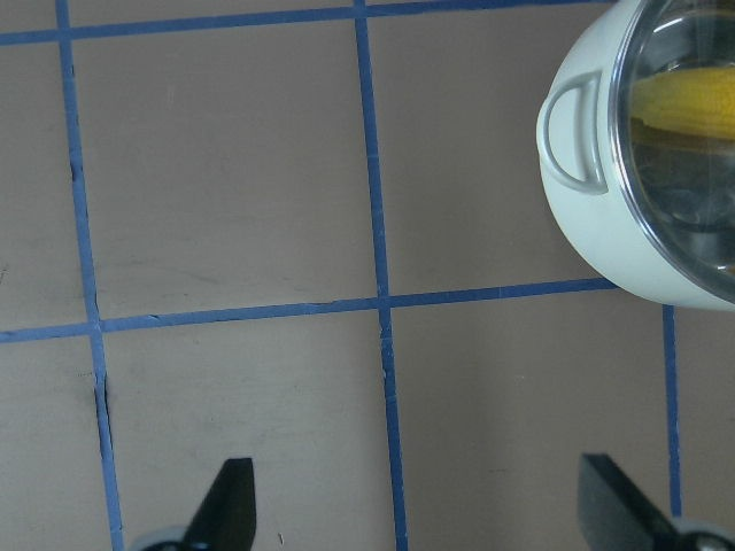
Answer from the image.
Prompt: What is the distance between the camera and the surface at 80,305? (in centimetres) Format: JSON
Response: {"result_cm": 43.6}

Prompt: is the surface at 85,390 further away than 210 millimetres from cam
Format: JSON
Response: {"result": true}

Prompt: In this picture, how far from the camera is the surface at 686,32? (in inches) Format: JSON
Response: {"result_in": 14.8}

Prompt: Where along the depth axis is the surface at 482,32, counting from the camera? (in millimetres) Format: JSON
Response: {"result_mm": 433}

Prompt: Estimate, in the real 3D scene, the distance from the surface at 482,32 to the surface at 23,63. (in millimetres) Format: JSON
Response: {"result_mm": 372}

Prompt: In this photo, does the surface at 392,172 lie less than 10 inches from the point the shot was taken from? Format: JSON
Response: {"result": false}

